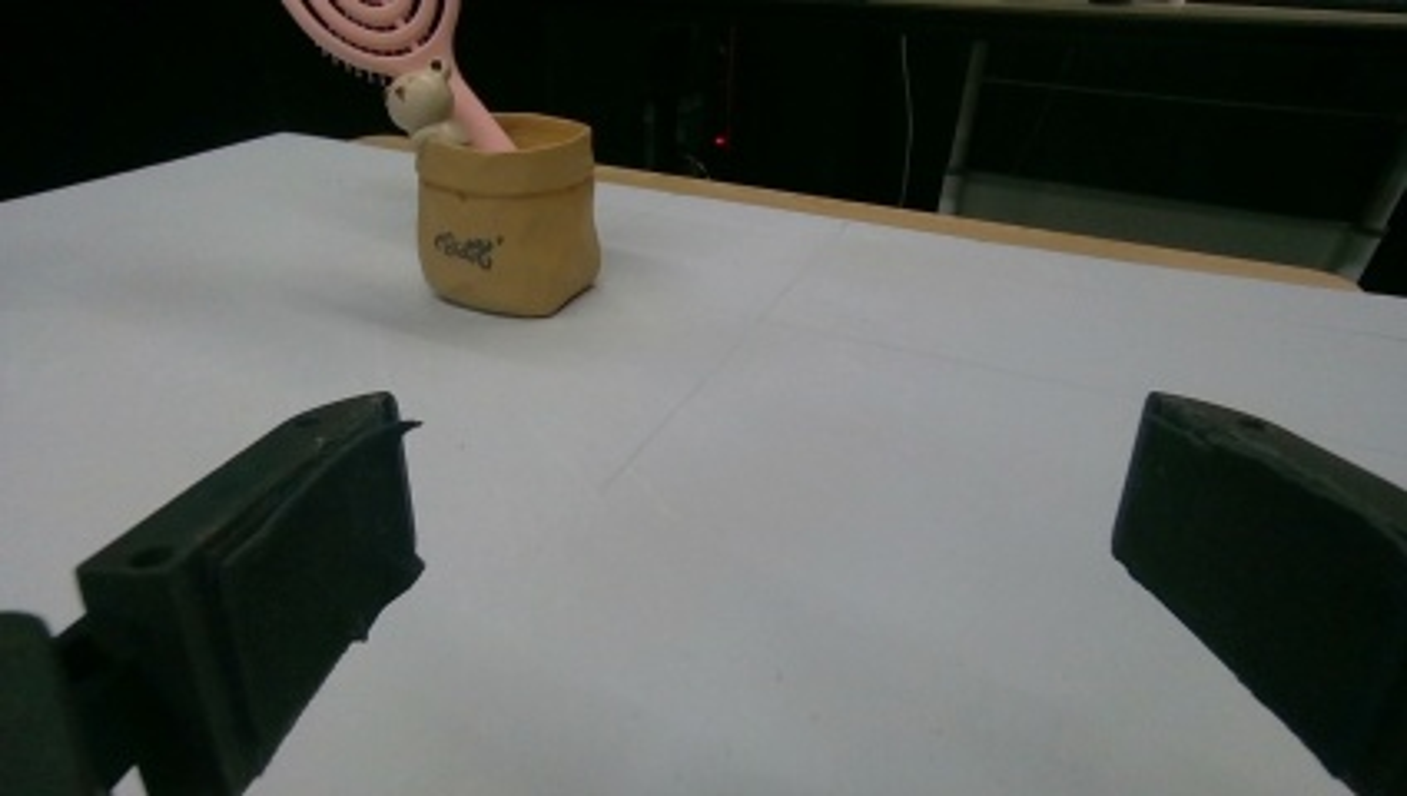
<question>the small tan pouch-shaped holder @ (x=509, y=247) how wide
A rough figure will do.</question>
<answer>About 8 centimetres.</answer>
